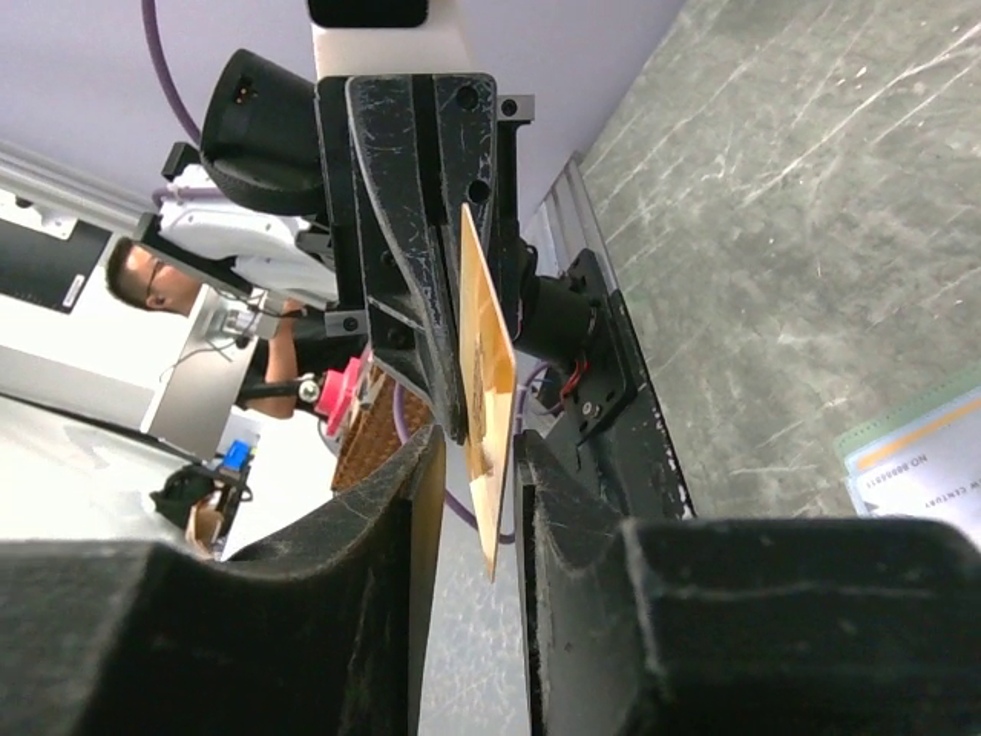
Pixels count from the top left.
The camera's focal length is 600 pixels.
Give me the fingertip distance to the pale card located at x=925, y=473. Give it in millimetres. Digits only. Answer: 173
